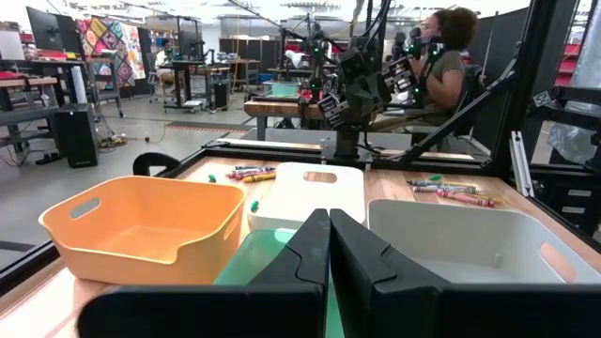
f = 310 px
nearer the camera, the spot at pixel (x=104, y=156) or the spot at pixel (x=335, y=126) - The spot at pixel (x=335, y=126)
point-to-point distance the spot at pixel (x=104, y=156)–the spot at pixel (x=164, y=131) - 1.01 meters
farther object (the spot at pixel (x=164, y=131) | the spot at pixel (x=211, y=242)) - The spot at pixel (x=164, y=131)
